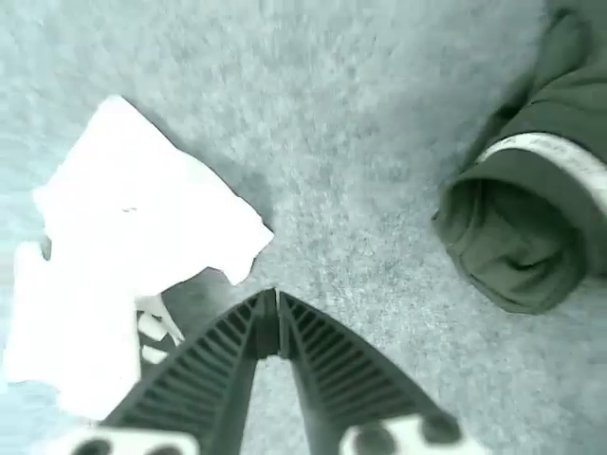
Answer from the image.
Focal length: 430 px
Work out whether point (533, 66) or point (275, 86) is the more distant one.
point (275, 86)
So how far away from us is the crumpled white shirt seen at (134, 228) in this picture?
23.1 cm
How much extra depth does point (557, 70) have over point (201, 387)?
12.5 cm
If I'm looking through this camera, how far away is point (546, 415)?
22.3 cm
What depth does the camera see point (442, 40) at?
24.0 cm
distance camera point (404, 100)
24.4 cm
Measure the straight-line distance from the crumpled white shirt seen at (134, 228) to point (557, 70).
23.4 cm
